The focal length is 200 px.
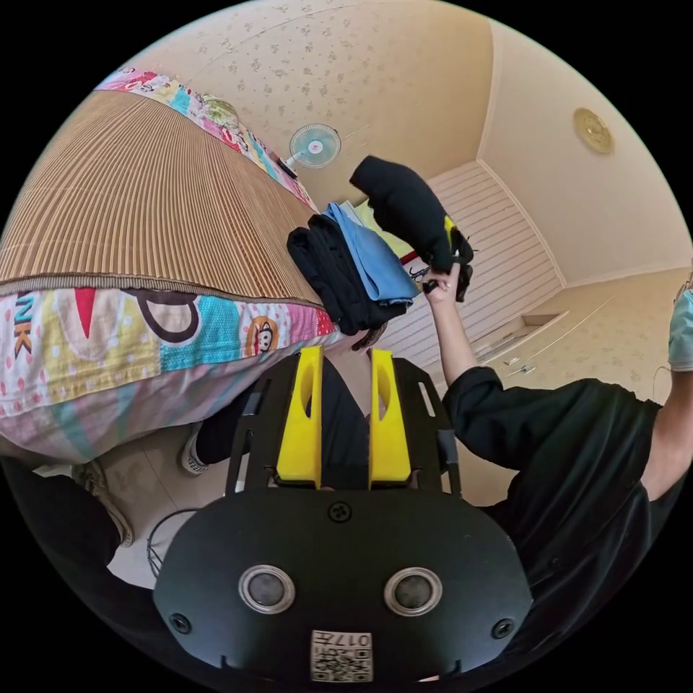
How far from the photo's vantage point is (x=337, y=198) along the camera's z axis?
195.5 centimetres

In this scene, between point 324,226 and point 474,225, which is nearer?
point 324,226

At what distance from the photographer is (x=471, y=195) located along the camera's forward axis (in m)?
2.003

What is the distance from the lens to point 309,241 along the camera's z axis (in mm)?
446

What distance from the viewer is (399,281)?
0.519 meters

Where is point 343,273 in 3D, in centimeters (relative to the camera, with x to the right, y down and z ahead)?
(-1.9, -19.5, 47.4)

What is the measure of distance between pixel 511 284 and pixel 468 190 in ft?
4.752

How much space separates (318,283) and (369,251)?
0.153m

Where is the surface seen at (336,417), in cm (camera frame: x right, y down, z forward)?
(-2.6, 11.4, 34.8)

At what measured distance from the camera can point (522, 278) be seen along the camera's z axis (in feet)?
6.749

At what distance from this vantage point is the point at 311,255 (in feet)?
1.529

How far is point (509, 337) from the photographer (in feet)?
7.300

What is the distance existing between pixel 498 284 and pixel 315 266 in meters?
2.724

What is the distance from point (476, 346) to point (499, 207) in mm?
2062

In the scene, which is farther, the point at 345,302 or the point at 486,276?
the point at 486,276

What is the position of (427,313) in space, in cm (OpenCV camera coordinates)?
(95.0, -48.8, 238.2)

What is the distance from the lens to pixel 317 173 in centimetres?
149.3

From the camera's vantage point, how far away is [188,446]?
0.504 metres

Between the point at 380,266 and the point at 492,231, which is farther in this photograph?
the point at 492,231

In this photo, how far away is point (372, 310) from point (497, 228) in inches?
116.04

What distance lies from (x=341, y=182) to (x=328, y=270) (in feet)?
6.839
